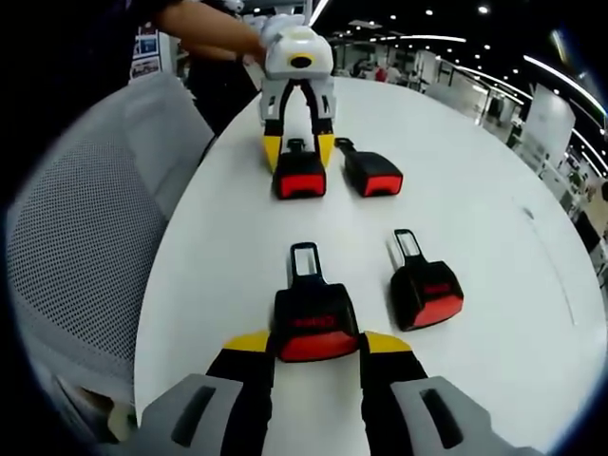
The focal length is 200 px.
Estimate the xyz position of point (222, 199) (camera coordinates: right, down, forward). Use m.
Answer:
(-0.101, -0.042, 0.216)

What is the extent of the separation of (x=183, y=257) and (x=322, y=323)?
14.3cm

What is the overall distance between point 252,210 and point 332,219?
0.084m

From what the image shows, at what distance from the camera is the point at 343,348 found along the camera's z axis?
99 mm

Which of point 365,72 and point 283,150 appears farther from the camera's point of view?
point 365,72

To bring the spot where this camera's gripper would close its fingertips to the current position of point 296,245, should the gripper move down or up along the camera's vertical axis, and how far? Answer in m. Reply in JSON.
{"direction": "up", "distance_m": 0.053}

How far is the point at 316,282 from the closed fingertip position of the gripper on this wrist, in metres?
0.031

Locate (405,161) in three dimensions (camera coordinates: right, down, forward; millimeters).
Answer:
(154, -118, 283)

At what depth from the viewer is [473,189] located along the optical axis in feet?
0.823

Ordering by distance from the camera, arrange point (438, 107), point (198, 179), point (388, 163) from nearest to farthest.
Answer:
1. point (388, 163)
2. point (198, 179)
3. point (438, 107)

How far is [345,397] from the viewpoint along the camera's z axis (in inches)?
3.88

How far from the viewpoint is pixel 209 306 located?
138mm

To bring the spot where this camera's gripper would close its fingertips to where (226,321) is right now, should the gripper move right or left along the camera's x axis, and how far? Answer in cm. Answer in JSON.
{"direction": "left", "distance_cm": 6.6}

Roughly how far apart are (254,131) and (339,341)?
1.261ft

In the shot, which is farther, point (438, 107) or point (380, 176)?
point (438, 107)

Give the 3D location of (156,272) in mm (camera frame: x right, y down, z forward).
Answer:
(-149, 36, 153)

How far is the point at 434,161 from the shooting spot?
11.75 inches

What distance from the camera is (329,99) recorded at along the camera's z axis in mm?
218

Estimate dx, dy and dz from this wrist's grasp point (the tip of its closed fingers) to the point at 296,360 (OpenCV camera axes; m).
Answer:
(-0.011, 0.009, -0.027)

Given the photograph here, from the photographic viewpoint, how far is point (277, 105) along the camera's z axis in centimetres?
21.3

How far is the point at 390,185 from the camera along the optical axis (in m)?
0.206

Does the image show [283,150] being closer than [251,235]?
No

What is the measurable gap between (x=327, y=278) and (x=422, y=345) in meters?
0.094

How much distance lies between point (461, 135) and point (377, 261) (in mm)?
628

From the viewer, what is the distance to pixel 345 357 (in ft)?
0.384

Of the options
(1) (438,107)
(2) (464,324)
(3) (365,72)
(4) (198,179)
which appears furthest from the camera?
(3) (365,72)

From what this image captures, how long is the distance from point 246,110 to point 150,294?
20.64 inches
